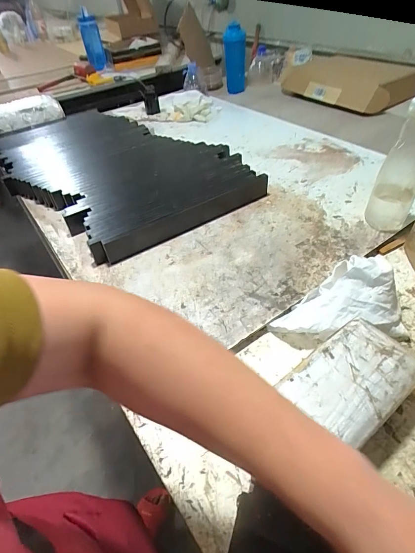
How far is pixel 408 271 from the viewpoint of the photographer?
1.903 ft

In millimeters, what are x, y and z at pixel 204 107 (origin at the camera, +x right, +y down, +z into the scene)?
(-12, -606, 1151)

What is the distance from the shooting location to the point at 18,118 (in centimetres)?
116.6

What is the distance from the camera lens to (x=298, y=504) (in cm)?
17.9

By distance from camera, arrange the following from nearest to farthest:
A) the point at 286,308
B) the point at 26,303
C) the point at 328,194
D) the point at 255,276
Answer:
the point at 26,303, the point at 286,308, the point at 255,276, the point at 328,194

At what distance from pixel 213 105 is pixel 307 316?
102.2cm

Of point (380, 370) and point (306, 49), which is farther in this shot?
point (306, 49)

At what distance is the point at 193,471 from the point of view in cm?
36.8

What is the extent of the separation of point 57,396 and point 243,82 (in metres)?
1.515

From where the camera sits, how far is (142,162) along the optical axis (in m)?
0.848

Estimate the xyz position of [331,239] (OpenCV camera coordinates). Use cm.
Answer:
(24.3, -7.3, 62.9)

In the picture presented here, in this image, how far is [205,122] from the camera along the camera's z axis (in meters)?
1.123

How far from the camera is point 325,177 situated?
0.794 metres

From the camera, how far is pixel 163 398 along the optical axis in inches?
7.65

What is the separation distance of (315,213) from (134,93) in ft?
6.453

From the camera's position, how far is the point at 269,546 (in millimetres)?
251

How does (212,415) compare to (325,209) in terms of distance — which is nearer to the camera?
(212,415)

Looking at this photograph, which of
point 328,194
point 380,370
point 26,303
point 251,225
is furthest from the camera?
point 328,194

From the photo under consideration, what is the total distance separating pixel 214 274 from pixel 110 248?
0.672ft

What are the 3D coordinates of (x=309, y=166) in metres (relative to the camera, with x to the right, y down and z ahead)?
(0.269, -0.291, 0.847)

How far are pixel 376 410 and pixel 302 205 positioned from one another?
48.1 centimetres

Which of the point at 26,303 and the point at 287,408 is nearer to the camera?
the point at 26,303

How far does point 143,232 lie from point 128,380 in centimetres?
44.7
